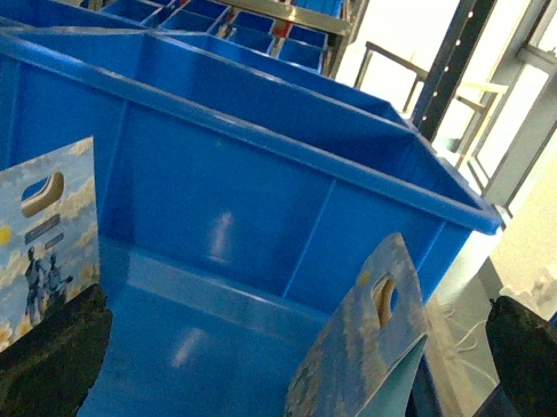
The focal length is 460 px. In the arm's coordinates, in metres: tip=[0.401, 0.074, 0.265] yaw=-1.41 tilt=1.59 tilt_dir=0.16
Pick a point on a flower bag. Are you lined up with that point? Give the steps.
Flower bag: pixel (359, 369)
Where the gripper would land if lowered straight down: below the picture
Gap right in the picture ≈ 0.071 m
Gap up in the picture ≈ 0.092 m
Picture right, in the arm's axes = (cos(yaw), sin(yaw)) = (cos(-1.41), sin(-1.41)) = (0.160, -0.987)
Picture up, in the arm's axes = (-sin(yaw), cos(yaw)) = (0.987, 0.160)
Move = gap right × picture right + gap up × picture up = 0.071 × (0.160, -0.987) + 0.092 × (0.987, 0.160) = (0.102, -0.055) m
Target = tip + move = (0.401, 0.074) + (0.102, -0.055) = (0.503, 0.019) m
Length of the move = √(0.102² + (-0.055)²) = 0.116 m
Lined up (within 0.02 m)? 0.116 ≥ 0.02, so no
